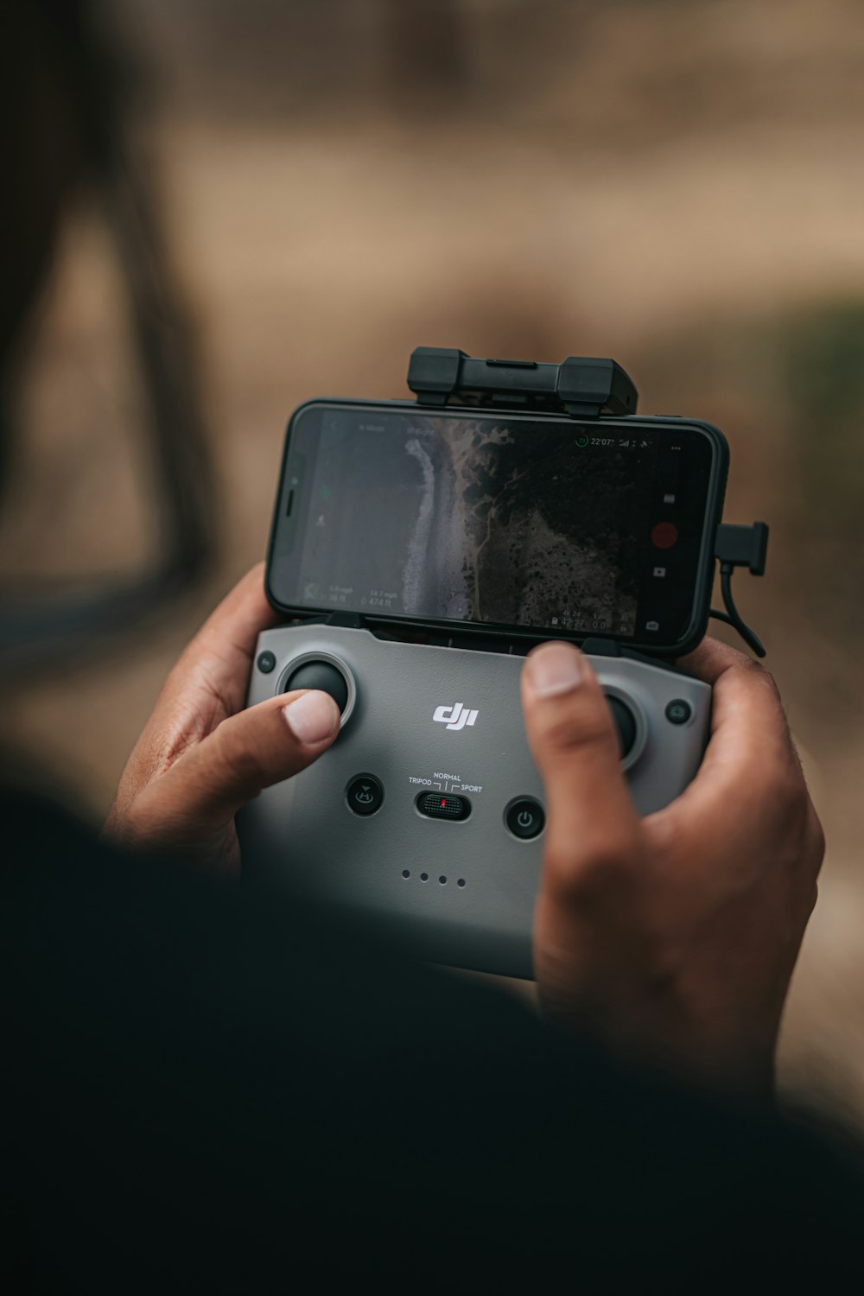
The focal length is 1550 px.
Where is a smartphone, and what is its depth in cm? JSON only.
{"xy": [500, 520], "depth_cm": 52.2}
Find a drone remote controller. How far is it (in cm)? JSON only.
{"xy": [443, 785], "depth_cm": 50.6}
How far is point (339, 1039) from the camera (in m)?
0.292
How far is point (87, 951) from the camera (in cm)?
29.5
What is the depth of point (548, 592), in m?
0.517
